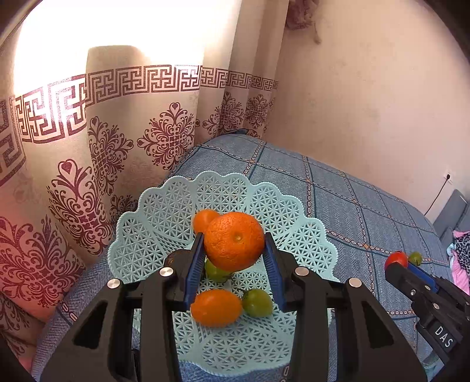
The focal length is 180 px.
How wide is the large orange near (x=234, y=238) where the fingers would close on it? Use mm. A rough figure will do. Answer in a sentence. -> The real width of the large orange near (x=234, y=238) is roughly 37 mm.
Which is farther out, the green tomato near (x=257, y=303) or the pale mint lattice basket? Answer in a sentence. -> Checking the green tomato near (x=257, y=303) against the pale mint lattice basket, the farther from the camera turns out to be the pale mint lattice basket.
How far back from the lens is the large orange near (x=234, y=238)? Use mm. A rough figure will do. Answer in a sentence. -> The distance between the lens and the large orange near (x=234, y=238) is 99 mm.
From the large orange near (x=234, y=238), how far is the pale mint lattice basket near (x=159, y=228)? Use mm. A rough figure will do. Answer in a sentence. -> The Euclidean distance from the large orange near (x=234, y=238) to the pale mint lattice basket near (x=159, y=228) measures 119 mm.
